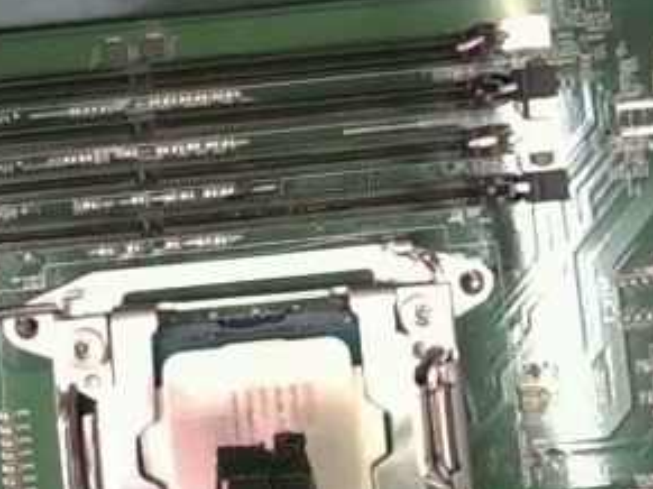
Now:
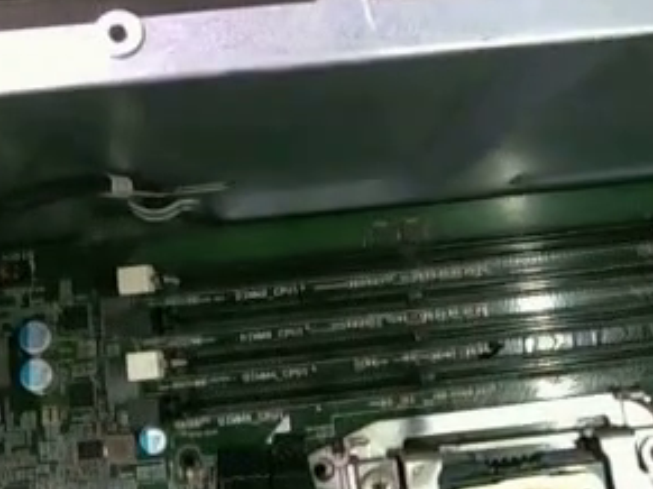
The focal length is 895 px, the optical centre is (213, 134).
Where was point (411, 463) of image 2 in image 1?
[124, 320]
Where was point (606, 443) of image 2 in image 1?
[359, 301]
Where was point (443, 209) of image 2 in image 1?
[192, 22]
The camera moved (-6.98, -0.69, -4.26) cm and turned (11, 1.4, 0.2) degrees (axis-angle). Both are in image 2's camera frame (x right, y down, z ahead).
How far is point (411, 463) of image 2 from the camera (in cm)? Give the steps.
Match in image 1: (124, 320)
Lens distortion: small
Corrected for the turn = (124, 320) rotated by (-11, -1.4, -0.2) degrees = (97, 510)
Parallax in x = 97 - 411 = -314 px
Pixels from centre = 97 - 213 = -116 px
Depth = (focal length × move right - pixels from centre × move ahead) / parallax = (895 × (-6.98) - (-116) × (-4.26)) / (-314) = (-6247.1 - 494.16) / (-314) = -6741.26 / (-314) = 21.5 cm
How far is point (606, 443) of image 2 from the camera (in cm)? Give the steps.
Match in image 1: (359, 301)
Lens distortion: small
Corrected for the turn = (359, 301) rotated by (-11, -1.4, -0.2) degrees = (345, 486)
Parallax in x = 345 - 606 = -261 px
Pixels from centre = 345 - 213 = 132 px
Depth = (focal length × move right - pixels from centre × move ahead) / parallax = (895 × (-6.98) - 132 × (-4.26)) / (-261) = (-6247.1 - (-562.32)) / (-261) = -5684.78 / (-261) = 21.8 cm
